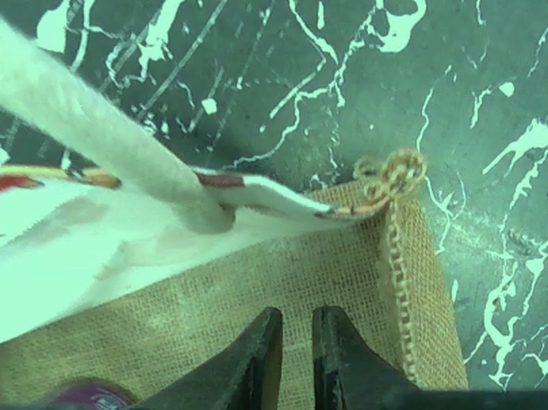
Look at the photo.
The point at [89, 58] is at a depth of 10 inches.
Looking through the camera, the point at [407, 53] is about 10 inches away.
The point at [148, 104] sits 10 inches from the camera.
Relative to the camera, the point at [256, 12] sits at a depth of 10 inches.
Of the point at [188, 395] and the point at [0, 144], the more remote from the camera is the point at [0, 144].
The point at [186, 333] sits 10 inches from the camera.
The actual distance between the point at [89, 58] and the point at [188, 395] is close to 8 inches.
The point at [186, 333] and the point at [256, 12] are 6 inches apart.
